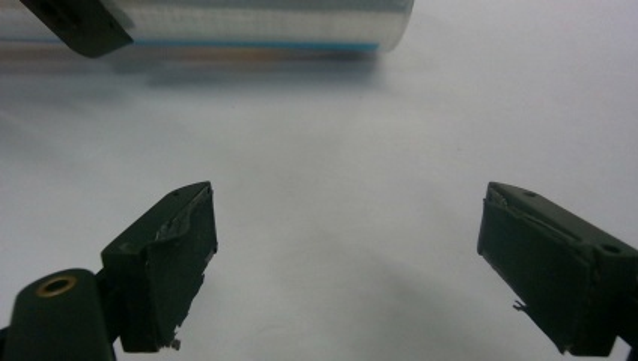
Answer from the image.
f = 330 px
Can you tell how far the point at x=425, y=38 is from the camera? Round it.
21 cm
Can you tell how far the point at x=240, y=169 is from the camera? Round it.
15 cm
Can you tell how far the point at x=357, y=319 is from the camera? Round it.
12 cm
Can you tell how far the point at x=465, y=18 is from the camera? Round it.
22 cm
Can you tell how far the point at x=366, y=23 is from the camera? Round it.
15 cm
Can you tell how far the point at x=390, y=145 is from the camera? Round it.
16 cm
